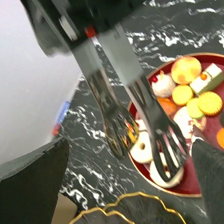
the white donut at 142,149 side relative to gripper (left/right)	right
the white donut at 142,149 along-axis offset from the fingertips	157 millimeters
